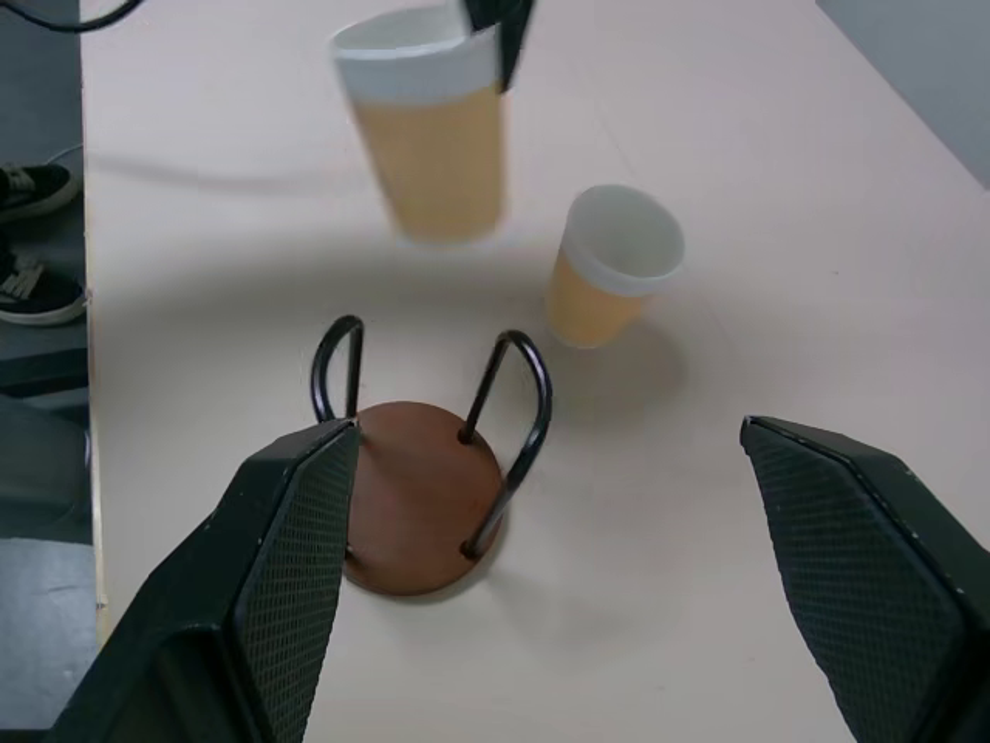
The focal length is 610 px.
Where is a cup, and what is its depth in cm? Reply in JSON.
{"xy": [610, 212], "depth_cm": 36.1}
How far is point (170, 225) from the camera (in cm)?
38.4
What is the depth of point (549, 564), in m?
0.32
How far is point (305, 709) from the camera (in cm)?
7.5
